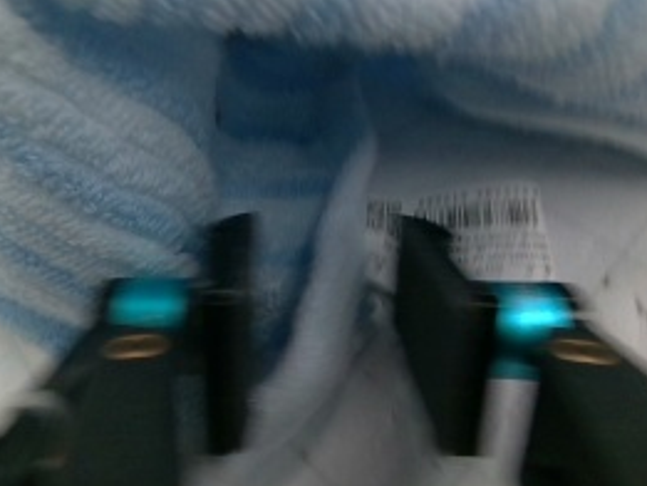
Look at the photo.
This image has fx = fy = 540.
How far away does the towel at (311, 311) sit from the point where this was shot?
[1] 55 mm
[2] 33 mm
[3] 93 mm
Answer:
3
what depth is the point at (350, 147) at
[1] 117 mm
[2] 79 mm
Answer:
1
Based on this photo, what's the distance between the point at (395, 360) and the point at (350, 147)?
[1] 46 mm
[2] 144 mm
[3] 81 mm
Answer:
1
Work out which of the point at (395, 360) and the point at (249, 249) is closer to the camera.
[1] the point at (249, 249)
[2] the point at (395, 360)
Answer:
1
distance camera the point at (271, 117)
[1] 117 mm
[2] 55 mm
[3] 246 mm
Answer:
1
